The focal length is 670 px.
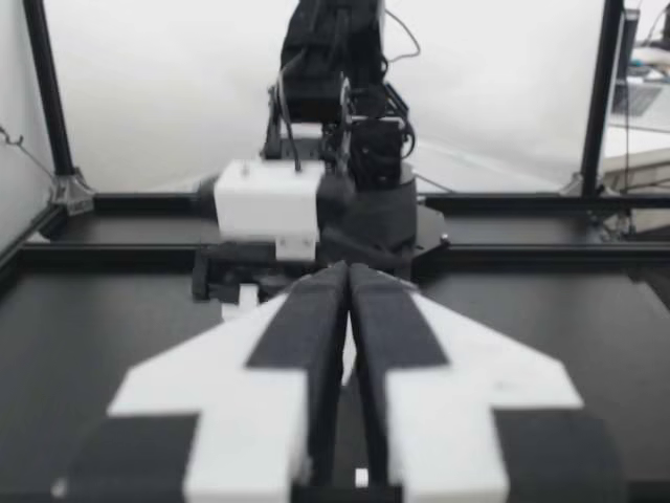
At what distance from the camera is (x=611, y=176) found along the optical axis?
1077 millimetres

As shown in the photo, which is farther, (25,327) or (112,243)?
(112,243)

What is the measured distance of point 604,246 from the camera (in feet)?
2.589

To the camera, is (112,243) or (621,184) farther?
(621,184)

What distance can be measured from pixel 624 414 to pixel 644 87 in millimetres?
1135

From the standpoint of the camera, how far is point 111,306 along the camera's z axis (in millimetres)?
704

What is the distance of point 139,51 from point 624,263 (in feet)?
2.270

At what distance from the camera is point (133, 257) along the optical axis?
797mm

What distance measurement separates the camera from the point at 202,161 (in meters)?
0.998

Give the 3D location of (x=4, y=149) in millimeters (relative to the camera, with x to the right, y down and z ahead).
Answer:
(-424, -119, 805)

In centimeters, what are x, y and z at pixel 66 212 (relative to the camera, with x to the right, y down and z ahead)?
(-40.0, -5.0, 92.4)

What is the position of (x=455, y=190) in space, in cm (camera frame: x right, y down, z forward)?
(15.2, -8.8, 101.5)

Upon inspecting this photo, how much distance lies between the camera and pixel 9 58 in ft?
2.677

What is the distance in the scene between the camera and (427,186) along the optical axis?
3.327 ft

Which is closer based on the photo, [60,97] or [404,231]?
[404,231]

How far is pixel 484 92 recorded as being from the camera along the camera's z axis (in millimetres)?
951

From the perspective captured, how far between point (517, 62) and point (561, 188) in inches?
7.52

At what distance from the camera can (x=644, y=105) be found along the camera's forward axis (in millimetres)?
1344

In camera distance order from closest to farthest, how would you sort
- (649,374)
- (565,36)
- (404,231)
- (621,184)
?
1. (649,374)
2. (404,231)
3. (565,36)
4. (621,184)

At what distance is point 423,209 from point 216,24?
38.3 centimetres

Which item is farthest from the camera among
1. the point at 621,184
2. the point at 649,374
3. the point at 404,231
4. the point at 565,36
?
the point at 621,184

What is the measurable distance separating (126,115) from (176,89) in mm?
82

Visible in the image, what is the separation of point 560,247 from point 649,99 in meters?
0.770
